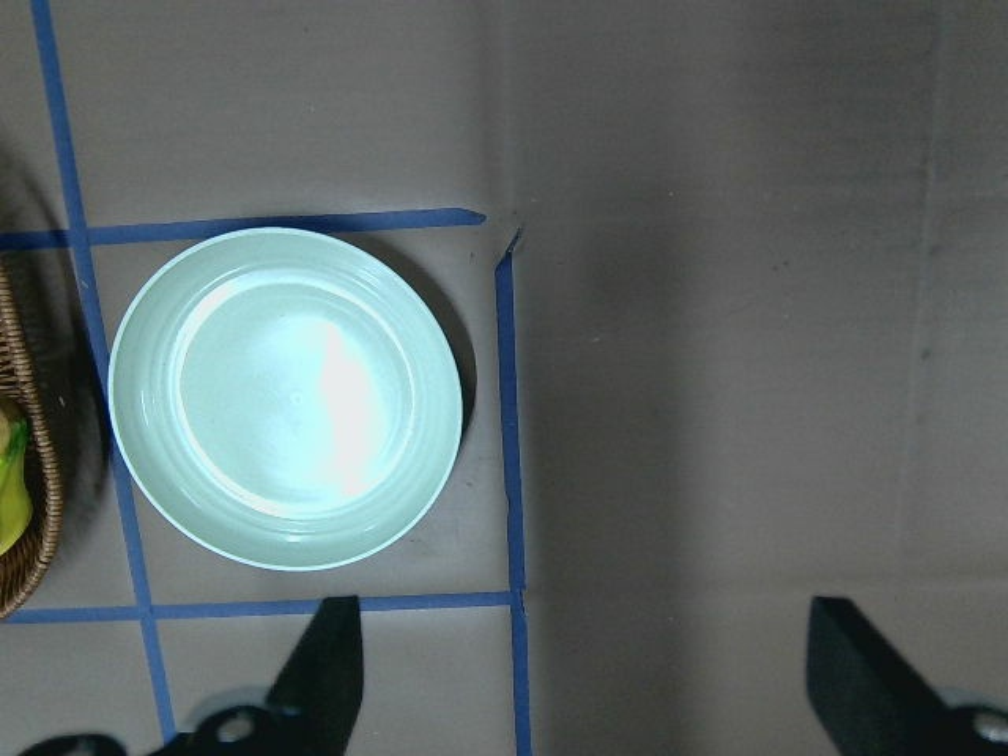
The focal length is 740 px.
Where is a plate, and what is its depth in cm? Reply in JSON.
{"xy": [285, 394], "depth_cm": 42.8}
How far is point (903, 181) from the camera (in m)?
0.406
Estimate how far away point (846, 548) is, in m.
0.464
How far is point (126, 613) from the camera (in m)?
0.473
